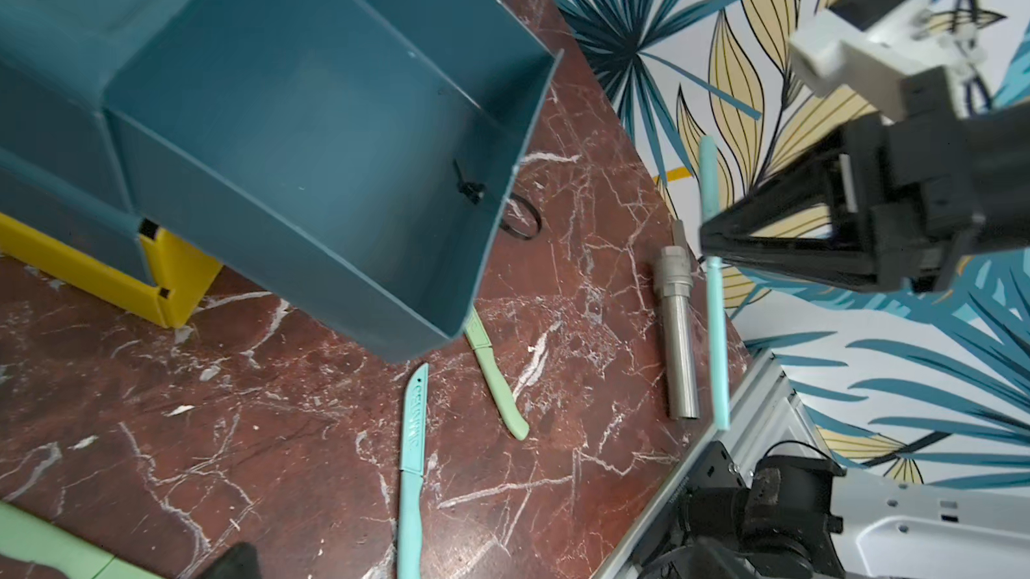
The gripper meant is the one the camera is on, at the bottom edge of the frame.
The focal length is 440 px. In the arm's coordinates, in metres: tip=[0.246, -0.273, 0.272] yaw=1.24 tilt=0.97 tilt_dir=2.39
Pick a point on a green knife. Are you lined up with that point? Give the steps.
Green knife: at (20, 536)
Spot straight below the gripper: (283, 519)
Error right in the picture: about -0.133 m
Error up in the picture: about -0.004 m
Picture right, in the arm's axes = (cos(yaw), sin(yaw)) = (cos(1.24), sin(1.24)) = (0.325, 0.946)
Picture up, in the arm's axes = (-sin(yaw), cos(yaw)) = (-0.946, 0.325)
Move = error right * picture right + error up * picture up = -0.133 * (0.325, 0.946) + (-0.004) * (-0.946, 0.325) = (-0.039, -0.127) m
Goal = tip + move = (0.246, -0.273) + (-0.039, -0.127) = (0.207, -0.400) m
Distance to move = sqrt((-0.039)^2 + (-0.127)^2) = 0.133 m
Lined up (within 0.02 m)? 0.133 >= 0.02, so no
